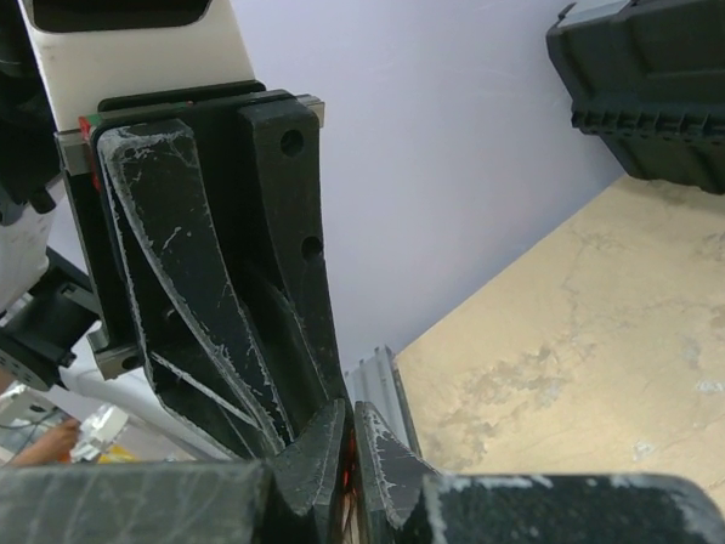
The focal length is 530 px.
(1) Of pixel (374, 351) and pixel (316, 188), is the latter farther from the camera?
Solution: no
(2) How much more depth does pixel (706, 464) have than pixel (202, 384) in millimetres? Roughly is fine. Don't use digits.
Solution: one hundred ninety-three millimetres
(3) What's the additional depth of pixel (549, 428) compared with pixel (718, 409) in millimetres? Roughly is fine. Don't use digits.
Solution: ninety-one millimetres
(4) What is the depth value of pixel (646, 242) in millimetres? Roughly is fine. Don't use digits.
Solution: five hundred forty-nine millimetres
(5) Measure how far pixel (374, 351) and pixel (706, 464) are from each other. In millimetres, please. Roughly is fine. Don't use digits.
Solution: four hundred sixty-three millimetres
